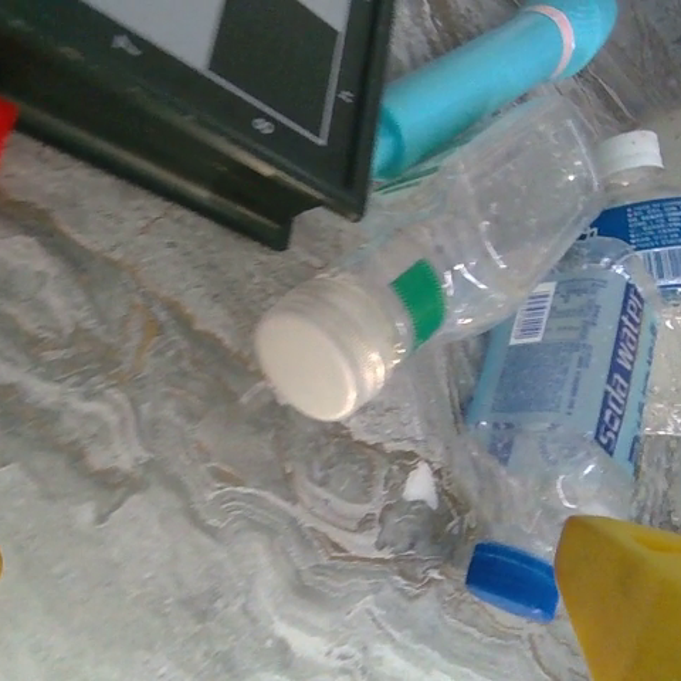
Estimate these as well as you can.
### If a tool sits on the left side of the teal wand in the camera's view and pushes it sideways, will the teal wand move away from the gripper?
yes

### Seen from the wrist camera, if the gripper carried a box over to the teal wand, which way would the gripper move, left or right?
right

### Swiping the white-capped bottle at (444,284) toward the gripper: right or left, from the camera's view?
left

